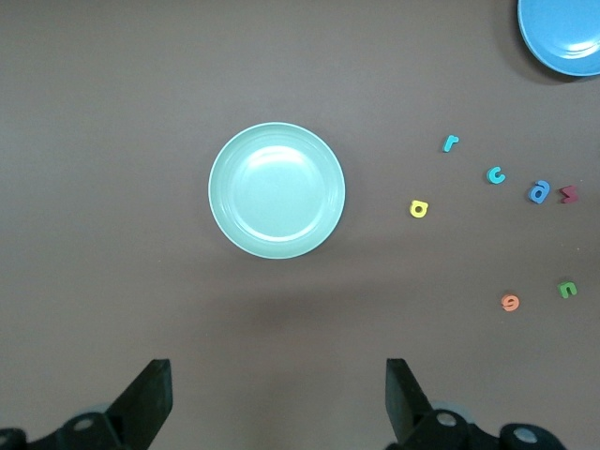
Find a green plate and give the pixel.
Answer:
(277, 190)
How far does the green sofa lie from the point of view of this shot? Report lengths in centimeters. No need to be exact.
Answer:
No green sofa in view, so I can't say.
